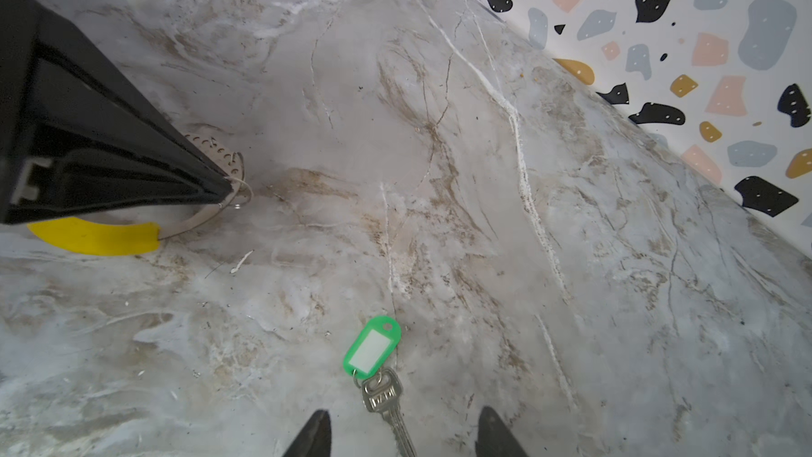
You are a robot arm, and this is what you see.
**Quick sanity check: is the green-tagged key closer than 21cm to the end effector tips?
A. Yes B. No**
A. Yes

